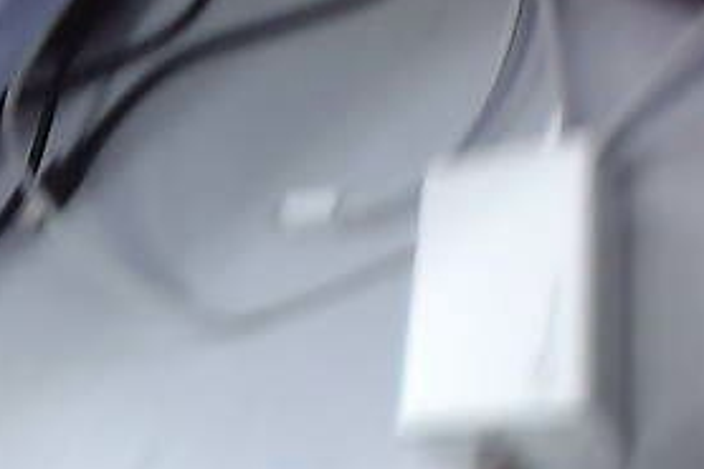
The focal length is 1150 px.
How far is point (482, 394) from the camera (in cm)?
24.3
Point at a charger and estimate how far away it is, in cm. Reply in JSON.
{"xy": [515, 346], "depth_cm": 24.4}
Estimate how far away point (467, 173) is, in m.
0.273
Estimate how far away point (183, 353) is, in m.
0.335
